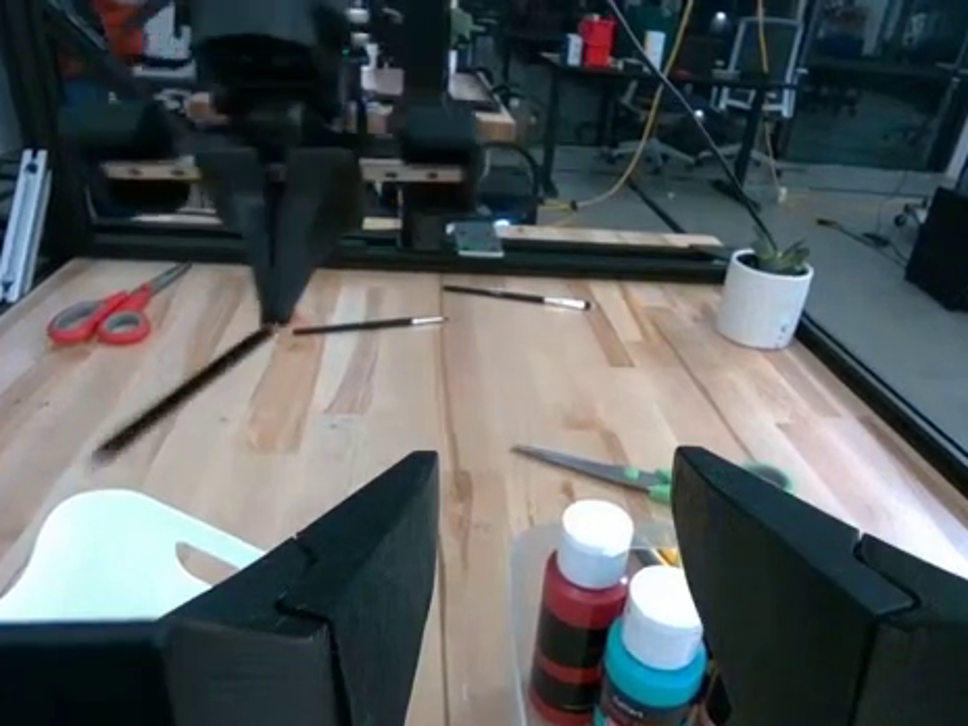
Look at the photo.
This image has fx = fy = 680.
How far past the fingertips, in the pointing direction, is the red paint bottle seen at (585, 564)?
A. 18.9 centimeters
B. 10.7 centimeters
B
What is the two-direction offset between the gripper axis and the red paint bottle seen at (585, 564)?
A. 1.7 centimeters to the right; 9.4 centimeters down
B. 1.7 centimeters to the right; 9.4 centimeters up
A
